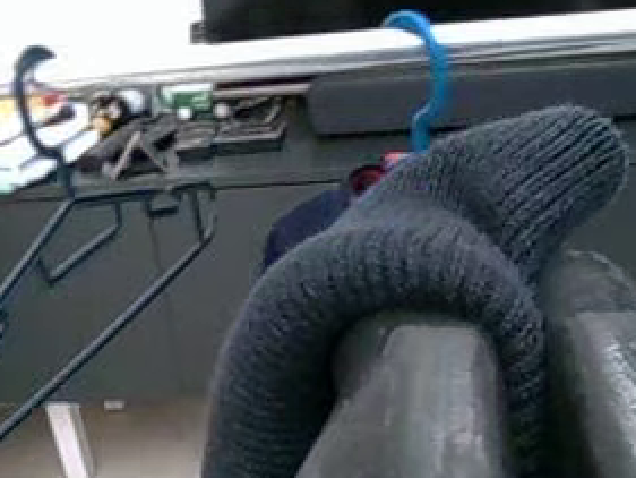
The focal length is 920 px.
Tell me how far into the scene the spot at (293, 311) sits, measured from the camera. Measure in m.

0.082 m

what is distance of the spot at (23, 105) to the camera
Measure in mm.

595 mm

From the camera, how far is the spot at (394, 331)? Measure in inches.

3.0 in

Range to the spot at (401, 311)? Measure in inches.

3.1 in

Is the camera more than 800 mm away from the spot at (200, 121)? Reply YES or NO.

YES

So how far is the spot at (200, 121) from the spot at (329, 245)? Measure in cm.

140.0 cm

